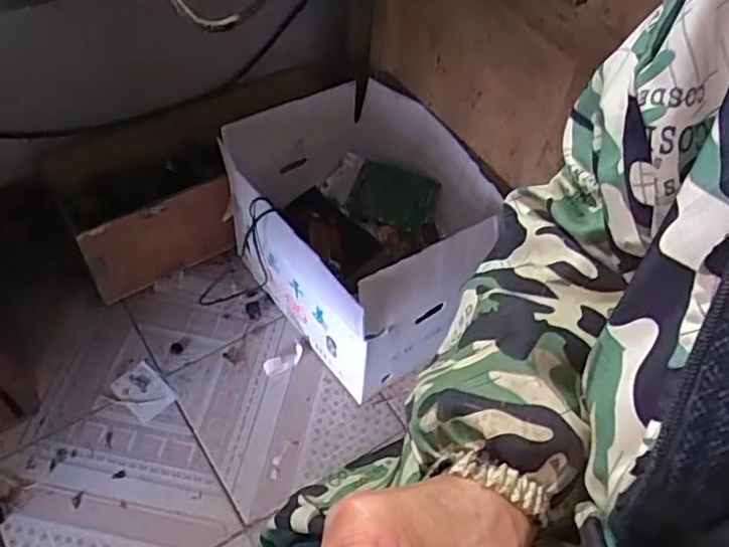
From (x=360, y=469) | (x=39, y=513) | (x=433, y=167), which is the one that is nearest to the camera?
(x=360, y=469)

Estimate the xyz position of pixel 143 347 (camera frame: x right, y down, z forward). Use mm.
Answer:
(-420, 141, 1217)

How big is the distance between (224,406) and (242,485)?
14.9 cm

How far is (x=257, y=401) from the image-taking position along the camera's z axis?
3.763 feet

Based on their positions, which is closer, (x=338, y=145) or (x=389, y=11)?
(x=389, y=11)

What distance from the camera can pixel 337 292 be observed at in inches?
36.42

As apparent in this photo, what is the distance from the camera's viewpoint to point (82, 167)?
1340 millimetres

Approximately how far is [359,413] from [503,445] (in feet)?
2.81

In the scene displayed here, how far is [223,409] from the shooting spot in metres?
1.14

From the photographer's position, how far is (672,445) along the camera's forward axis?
214 millimetres

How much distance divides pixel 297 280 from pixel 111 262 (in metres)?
0.43

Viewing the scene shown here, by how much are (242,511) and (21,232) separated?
719mm

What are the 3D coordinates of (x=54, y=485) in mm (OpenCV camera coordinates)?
(-496, 340, 1026)

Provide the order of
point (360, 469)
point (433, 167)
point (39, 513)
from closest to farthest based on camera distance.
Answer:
point (360, 469)
point (39, 513)
point (433, 167)

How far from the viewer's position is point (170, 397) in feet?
3.76

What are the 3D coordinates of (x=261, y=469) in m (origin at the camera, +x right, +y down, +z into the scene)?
(-0.173, 0.328, 1.072)

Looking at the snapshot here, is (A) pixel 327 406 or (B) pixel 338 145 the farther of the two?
(B) pixel 338 145

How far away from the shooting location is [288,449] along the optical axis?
1.10 m

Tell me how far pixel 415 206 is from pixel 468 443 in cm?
91.6

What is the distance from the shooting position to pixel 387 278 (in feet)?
3.03

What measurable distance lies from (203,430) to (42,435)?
26.7 centimetres

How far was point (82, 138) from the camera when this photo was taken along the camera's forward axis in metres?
1.29

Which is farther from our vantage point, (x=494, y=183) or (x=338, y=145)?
(x=338, y=145)
